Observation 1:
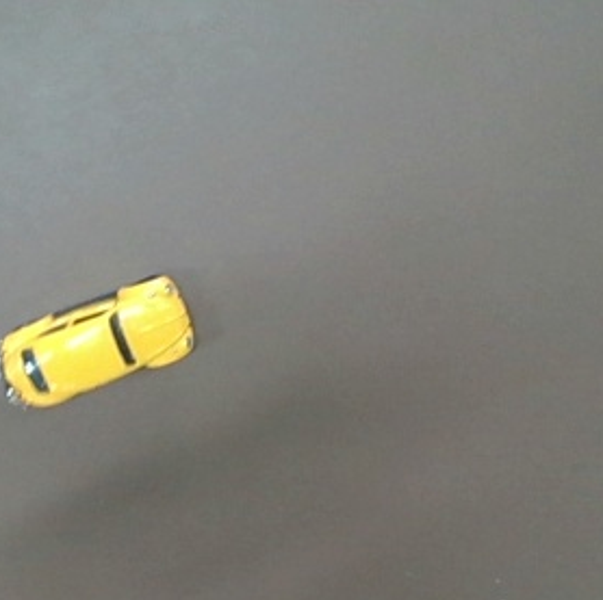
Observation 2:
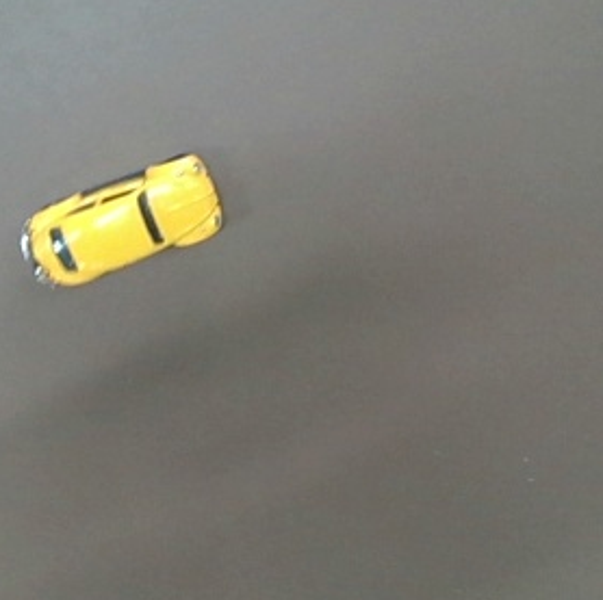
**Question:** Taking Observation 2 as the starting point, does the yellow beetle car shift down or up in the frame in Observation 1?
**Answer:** down

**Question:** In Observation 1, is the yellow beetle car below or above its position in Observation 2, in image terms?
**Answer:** below

